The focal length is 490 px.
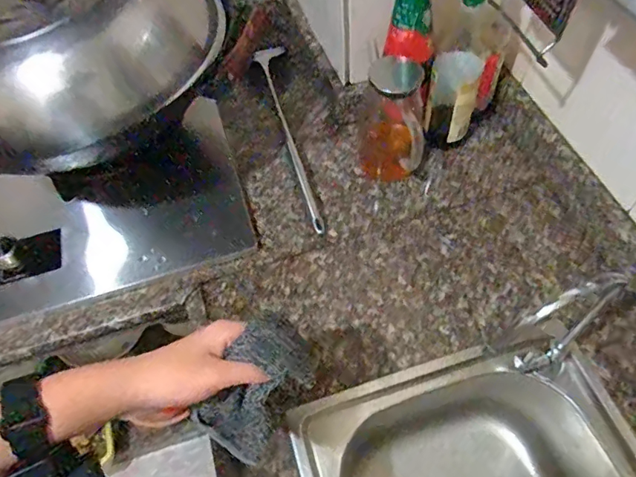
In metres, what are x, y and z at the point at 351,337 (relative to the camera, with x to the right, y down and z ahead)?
(0.040, 0.121, 0.597)

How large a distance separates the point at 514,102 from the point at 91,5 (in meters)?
0.574

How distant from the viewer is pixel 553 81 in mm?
669

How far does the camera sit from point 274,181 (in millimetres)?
741

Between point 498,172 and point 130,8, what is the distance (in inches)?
20.71

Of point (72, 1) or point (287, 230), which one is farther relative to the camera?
point (287, 230)

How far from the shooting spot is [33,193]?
91.2 centimetres

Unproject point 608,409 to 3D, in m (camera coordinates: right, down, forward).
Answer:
(0.330, 0.195, 0.557)

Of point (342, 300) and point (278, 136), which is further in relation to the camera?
point (278, 136)

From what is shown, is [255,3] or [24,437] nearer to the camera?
[24,437]

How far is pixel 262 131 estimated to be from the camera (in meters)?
0.776

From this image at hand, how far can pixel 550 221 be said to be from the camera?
26.29 inches

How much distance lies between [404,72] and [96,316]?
1.732 feet

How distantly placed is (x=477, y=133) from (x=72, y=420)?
65.8 cm

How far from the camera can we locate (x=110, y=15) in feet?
1.704

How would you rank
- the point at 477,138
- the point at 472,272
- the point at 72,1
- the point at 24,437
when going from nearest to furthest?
the point at 24,437
the point at 72,1
the point at 472,272
the point at 477,138

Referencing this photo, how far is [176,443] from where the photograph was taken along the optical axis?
131.1 centimetres

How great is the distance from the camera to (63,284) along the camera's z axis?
0.687 meters

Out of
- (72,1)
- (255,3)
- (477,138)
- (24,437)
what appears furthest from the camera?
(255,3)

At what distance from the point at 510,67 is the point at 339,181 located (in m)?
0.311

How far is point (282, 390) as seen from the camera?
557 mm

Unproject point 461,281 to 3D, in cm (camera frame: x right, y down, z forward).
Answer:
(18.5, 5.5, 63.0)

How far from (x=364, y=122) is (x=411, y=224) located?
0.180 m
